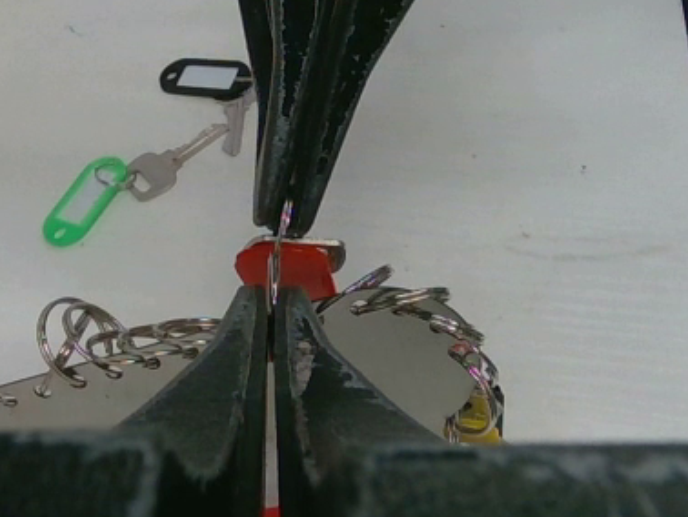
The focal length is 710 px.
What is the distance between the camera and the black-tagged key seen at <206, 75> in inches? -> 13.1 inches
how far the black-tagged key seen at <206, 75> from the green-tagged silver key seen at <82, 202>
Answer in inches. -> 3.4 inches
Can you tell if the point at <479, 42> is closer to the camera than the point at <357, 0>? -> No
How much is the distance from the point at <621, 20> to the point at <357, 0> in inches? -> 9.6 inches
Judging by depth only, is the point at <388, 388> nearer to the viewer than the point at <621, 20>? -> Yes
